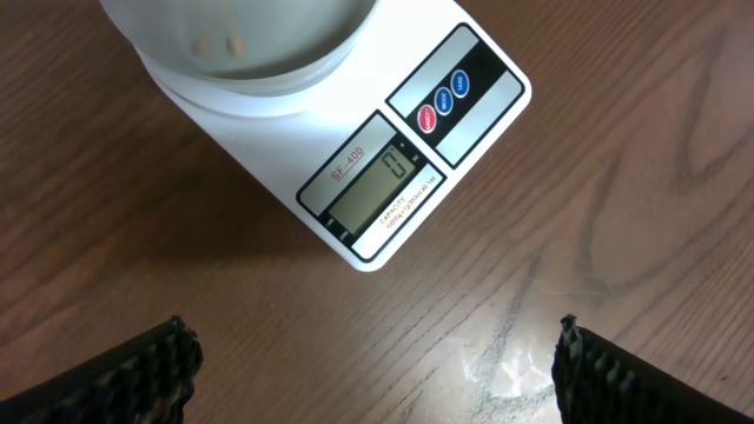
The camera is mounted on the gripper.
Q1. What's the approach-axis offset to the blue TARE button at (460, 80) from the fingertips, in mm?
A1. 161 millimetres

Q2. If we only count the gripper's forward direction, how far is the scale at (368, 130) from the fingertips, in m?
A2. 0.140 metres

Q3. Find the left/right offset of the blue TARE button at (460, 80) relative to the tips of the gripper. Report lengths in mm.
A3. 46 millimetres right

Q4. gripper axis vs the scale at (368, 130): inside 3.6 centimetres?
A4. Yep

